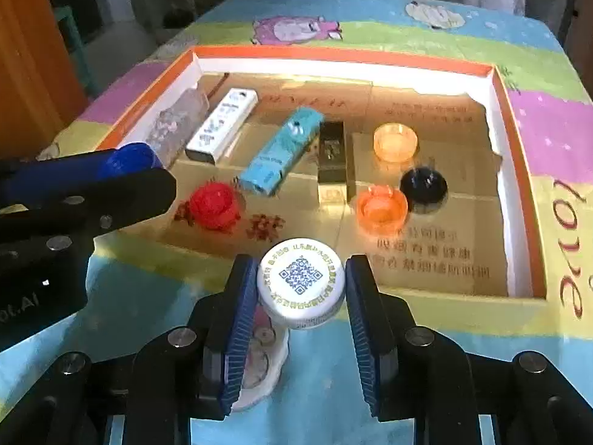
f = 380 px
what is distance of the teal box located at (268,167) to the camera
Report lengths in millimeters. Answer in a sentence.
The teal box located at (268,167) is at a depth of 245 millimeters.
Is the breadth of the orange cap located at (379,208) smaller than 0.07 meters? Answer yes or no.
Yes
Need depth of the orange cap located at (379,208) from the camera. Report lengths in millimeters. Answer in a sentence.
The camera is separated from the orange cap located at (379,208) by 220 millimeters.
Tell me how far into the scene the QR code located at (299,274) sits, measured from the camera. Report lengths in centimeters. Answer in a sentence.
The QR code located at (299,274) sits 11.9 centimeters from the camera.
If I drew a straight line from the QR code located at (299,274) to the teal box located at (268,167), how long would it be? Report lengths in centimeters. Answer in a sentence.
The teal box located at (268,167) lies at a distance from the QR code located at (299,274) of about 13.3 centimeters.
